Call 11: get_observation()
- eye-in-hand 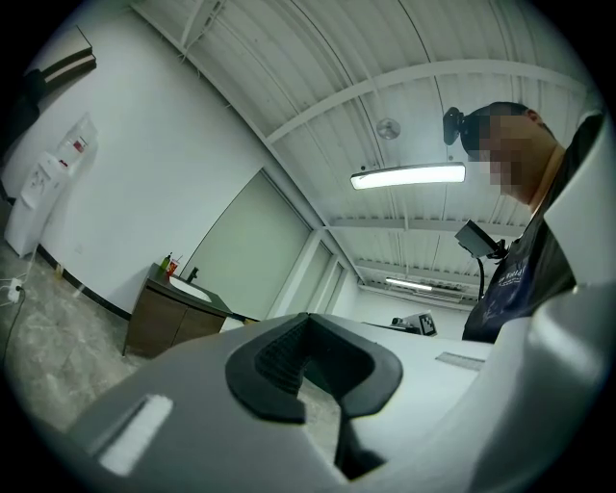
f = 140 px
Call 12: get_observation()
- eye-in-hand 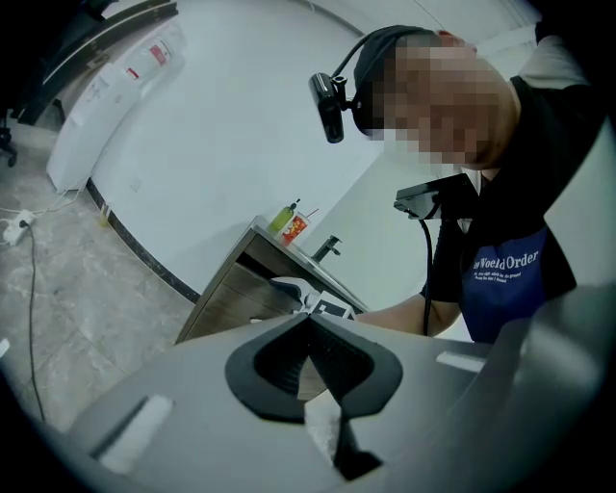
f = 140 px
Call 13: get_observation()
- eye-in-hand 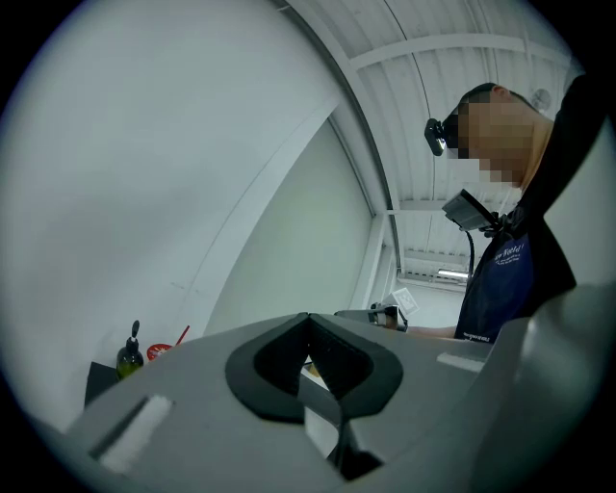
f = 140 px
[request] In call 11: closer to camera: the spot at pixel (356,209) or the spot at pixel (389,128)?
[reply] the spot at pixel (389,128)
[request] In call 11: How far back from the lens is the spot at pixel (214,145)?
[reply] around 1.32 m
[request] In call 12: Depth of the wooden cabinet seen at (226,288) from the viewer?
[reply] around 0.32 m
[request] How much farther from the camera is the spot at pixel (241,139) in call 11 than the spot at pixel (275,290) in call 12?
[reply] 1.21 m
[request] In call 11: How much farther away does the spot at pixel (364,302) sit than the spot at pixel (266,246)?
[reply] around 2.51 m
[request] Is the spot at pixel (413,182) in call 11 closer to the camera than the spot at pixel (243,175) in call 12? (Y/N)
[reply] N
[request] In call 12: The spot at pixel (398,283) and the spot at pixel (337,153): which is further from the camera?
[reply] the spot at pixel (398,283)
